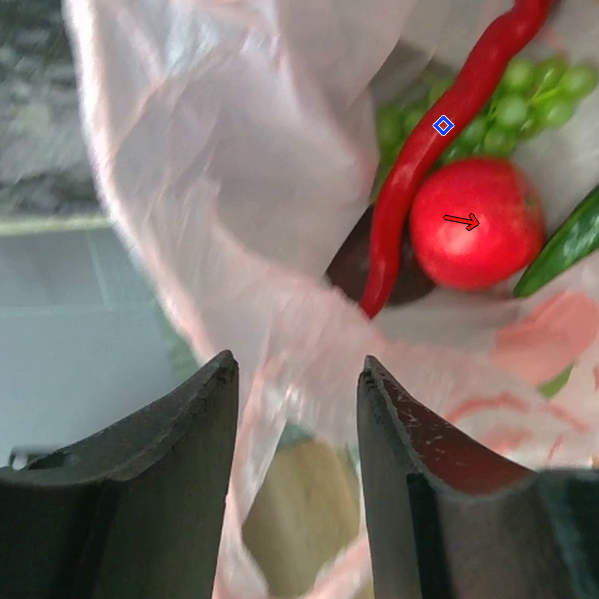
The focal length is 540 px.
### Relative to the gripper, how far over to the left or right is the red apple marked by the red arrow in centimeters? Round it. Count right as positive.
9

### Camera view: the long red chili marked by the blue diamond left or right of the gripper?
right

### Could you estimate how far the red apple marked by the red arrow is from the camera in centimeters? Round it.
30

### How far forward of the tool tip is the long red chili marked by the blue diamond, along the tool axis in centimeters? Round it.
21

